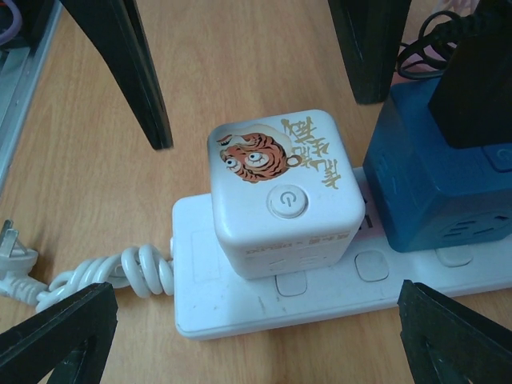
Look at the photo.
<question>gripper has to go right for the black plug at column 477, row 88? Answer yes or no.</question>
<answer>yes</answer>
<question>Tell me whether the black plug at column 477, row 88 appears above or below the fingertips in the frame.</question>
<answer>In the frame, the black plug at column 477, row 88 is above the fingertips.</answer>
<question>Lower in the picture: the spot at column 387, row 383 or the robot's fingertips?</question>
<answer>The spot at column 387, row 383 is lower in the picture.</answer>
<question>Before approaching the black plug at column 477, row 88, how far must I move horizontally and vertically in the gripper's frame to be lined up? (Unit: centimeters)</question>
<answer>You'd move 7.2 cm right and 5.7 cm up.</answer>
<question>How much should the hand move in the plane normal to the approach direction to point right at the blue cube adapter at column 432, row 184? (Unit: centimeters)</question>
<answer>You'd move 6.4 cm right and 2.4 cm up.</answer>
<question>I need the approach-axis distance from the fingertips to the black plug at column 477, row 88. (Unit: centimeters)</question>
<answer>Looks like 3.6 cm.</answer>
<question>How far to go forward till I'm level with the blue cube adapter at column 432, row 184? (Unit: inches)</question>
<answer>Roughly 1.3 in ahead of the tips.</answer>
